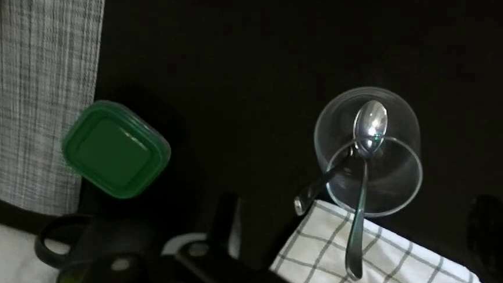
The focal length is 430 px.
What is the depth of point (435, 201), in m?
0.44
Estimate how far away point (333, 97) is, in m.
0.40
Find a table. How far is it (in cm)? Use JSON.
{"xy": [222, 56], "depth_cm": 39.2}
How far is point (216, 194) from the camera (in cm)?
46.7
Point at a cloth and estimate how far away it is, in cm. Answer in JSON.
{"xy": [398, 266], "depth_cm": 45.8}
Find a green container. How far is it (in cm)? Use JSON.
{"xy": [115, 150], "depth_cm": 41.1}
